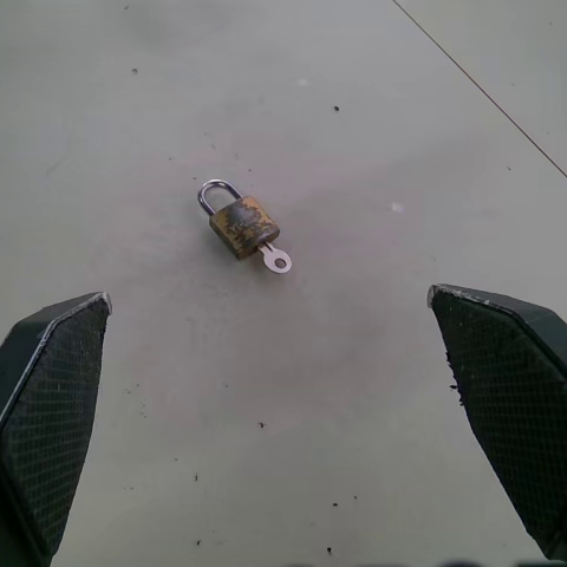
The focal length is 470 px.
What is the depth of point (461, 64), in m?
0.30
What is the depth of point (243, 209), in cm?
21.7
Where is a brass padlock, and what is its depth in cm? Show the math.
Pixel: (241, 223)
Edges: (225, 244), (264, 211)
Apparent size = sqrt((264 - 225)^2 + (244 - 211)^2) = 51 px
Real size ≈ 2.4 cm
Distance from the camera = focal length * real size / apparent size = 470 * 2.4 / 51 = 22.1 cm
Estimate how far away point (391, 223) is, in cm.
23.2
